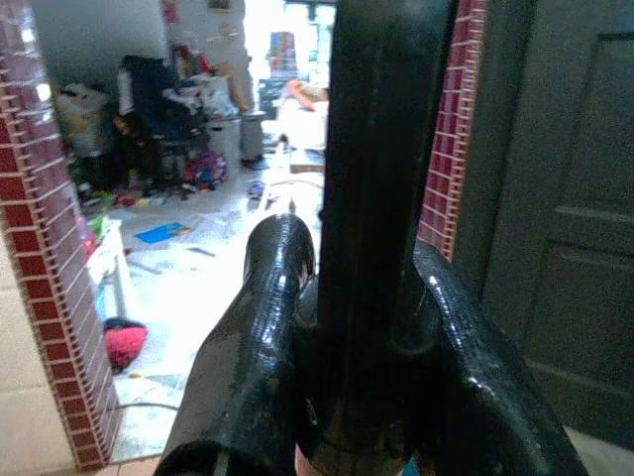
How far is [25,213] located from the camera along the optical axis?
0.695 meters

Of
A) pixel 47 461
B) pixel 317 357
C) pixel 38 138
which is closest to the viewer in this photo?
pixel 317 357

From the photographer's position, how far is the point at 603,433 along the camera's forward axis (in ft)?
3.242

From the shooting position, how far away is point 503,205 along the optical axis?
941 millimetres

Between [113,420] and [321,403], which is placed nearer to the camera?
[321,403]

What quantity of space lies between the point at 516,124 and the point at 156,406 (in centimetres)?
116.9

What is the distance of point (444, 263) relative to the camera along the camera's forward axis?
79 mm

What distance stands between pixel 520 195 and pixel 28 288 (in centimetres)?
103.1

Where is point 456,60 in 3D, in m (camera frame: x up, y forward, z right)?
(0.390, 0.888, 0.302)

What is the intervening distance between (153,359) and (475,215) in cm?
107.4

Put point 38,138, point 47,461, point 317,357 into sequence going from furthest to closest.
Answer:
point 47,461 > point 38,138 > point 317,357

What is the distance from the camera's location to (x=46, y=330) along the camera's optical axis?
2.596ft

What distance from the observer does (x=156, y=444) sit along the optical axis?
3.318 ft

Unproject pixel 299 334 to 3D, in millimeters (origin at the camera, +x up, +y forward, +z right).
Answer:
(-15, 62, -3)

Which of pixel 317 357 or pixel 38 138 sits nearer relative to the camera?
pixel 317 357

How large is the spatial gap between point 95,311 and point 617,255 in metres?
1.193

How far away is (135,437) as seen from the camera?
3.377 feet

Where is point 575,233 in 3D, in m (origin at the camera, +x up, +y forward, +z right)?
(0.009, 0.888, 0.565)

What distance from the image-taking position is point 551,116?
835 mm

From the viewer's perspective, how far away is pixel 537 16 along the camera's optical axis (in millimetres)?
789

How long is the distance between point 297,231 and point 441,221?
3.148 ft

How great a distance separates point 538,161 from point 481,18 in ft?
1.053

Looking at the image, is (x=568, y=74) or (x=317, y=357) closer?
(x=317, y=357)
